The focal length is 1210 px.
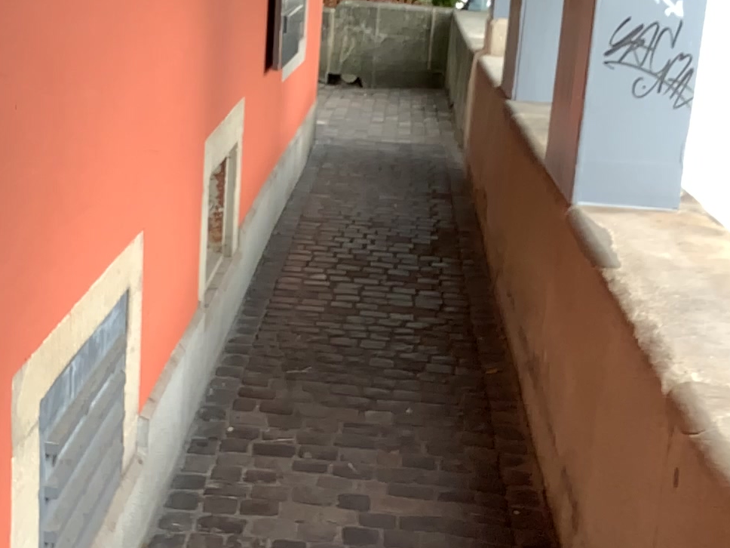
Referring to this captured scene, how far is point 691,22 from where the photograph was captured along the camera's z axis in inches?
126

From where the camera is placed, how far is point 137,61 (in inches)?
94.2

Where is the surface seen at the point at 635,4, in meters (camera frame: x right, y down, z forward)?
(0.71, -0.70, 3.19)

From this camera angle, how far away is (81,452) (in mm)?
2177

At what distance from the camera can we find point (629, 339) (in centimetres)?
234

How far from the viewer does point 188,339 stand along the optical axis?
12.4 feet

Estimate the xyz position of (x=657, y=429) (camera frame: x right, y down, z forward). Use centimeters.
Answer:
(48, 26, 203)

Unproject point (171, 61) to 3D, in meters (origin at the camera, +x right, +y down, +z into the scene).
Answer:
(-0.46, -0.50, 2.82)

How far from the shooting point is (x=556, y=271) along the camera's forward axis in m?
3.24

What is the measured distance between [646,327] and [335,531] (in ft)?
3.26

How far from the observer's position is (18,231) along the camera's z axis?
167 cm

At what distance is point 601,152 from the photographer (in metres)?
3.28

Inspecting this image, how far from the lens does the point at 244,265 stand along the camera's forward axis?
4931 millimetres
